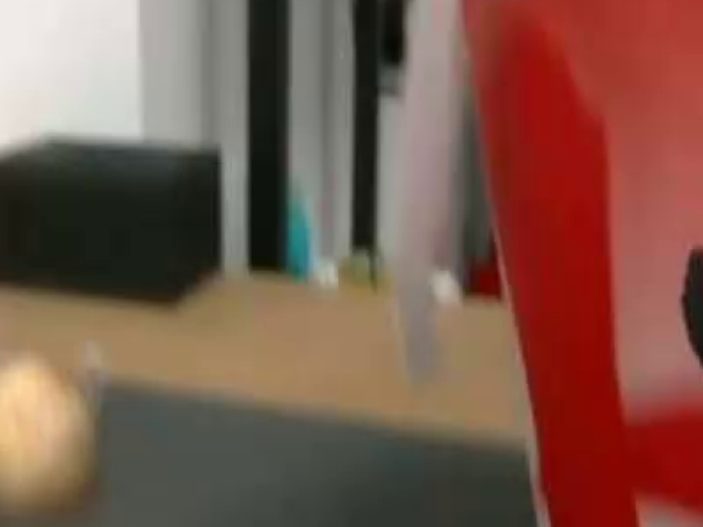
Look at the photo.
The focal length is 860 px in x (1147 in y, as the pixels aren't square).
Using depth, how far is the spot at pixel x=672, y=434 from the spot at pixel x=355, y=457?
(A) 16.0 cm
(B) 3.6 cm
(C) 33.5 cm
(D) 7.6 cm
(C)
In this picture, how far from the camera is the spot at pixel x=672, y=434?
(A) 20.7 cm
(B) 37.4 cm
(A)
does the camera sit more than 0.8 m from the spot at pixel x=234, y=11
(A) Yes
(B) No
(A)
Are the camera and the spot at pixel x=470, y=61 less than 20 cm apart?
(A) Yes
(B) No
(B)
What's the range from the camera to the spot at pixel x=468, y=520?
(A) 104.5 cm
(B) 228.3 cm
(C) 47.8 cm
(C)
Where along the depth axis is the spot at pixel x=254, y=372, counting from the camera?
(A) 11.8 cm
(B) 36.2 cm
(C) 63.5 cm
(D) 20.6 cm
(C)
